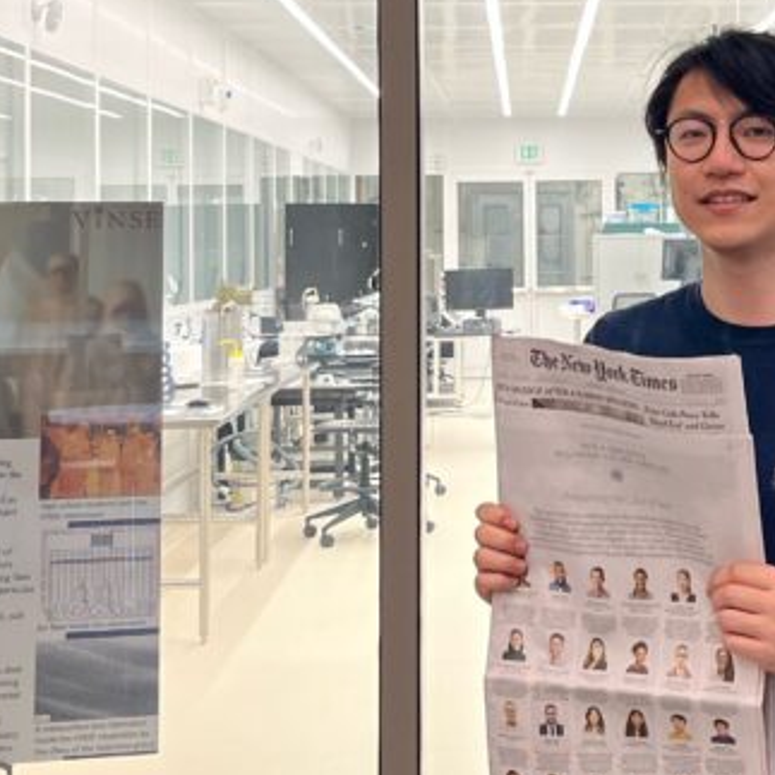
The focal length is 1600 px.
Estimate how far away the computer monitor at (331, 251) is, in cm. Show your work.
Edges: (341, 202), (341, 310)
Actual size ≈ 18.5 cm
Size in pixels = 310 - 202 = 108 px
Depth = focal length * actual size / size in pixels = 1600 * 18.5 / 108 = 274.1 cm
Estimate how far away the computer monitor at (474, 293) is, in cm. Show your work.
Edges: (442, 292), (514, 290)
Actual size ≈ 12.8 cm
Size in pixels = sqrt((514 - 442)^2 + (292 - 290)^2) = 72 px
Depth = focal length * actual size / size in pixels = 1600 * 12.8 / 72 = 284.4 cm
